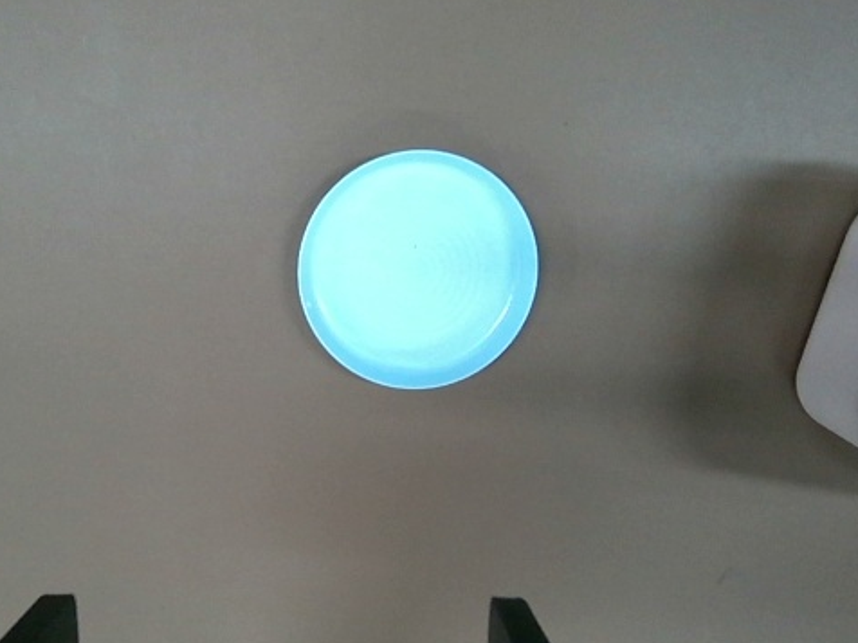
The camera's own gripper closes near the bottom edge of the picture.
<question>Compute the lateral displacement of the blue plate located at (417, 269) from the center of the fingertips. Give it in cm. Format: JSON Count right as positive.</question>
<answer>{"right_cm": 8.1}</answer>
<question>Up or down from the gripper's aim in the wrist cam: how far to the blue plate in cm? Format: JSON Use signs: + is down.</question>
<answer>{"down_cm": -11.0}</answer>
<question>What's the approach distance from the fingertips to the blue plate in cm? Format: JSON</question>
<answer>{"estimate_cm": 40.0}</answer>
